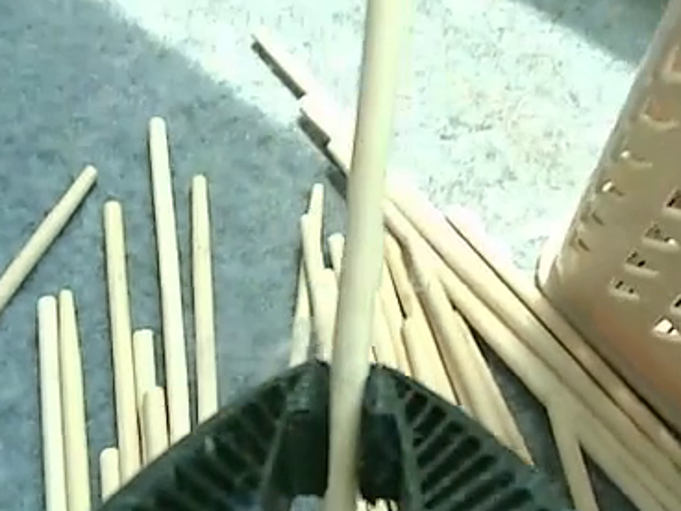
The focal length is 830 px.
Seen from the camera, the surface at 594,62 lies at a depth of 29 cm.
Between the surface at 648,450 and the surface at 346,463, the object deeper in the scene is the surface at 648,450.
Relative to the camera, the surface at 245,73 is deeper than the surface at 619,458 by 6 cm.
The surface at 245,73 and the surface at 648,450 sit about 18 cm from each other.
The estimated depth of the surface at 461,191 from the camera is 27 cm.
Measured from the camera, the surface at 47,387 is 24 cm away.
